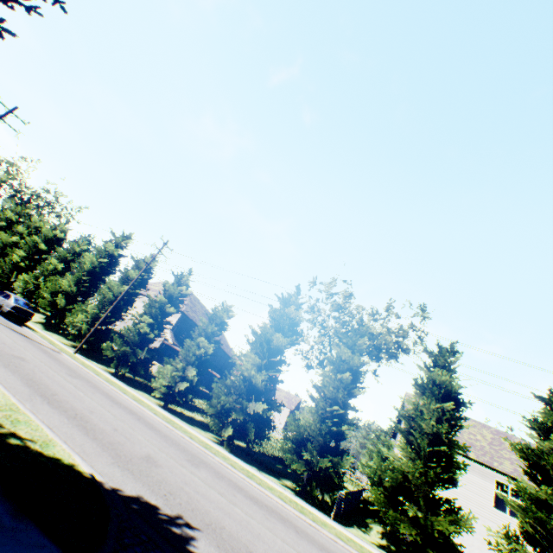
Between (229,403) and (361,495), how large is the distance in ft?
38.9

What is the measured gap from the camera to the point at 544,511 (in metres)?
13.0

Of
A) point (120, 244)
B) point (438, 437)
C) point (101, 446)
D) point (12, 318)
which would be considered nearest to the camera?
point (101, 446)

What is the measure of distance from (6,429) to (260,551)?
602 cm

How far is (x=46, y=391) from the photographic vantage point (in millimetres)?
9227

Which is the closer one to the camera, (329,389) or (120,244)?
(329,389)

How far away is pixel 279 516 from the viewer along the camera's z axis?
9.90 m

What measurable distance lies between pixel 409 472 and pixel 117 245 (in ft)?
109

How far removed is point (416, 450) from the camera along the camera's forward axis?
15250 millimetres

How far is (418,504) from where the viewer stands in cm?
1438

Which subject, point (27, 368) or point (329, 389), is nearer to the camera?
point (27, 368)

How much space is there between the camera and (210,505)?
24.2 ft

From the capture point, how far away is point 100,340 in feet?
82.7

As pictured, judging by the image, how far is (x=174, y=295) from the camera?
79.7 feet

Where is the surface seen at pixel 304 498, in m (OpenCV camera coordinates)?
(1.58, 12.50, 15.54)

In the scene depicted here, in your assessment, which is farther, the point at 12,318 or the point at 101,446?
the point at 12,318

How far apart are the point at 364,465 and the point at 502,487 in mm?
46807

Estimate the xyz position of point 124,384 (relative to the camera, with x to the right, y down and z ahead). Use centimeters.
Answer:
(-1086, 776, 1980)

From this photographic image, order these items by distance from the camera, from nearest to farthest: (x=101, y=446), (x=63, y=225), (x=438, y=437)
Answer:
(x=101, y=446) < (x=438, y=437) < (x=63, y=225)

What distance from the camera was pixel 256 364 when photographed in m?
19.5

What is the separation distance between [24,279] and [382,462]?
36.6m

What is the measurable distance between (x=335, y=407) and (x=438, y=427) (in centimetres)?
539

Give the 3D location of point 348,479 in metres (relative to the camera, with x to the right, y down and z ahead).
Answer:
(7.67, 21.62, 29.38)
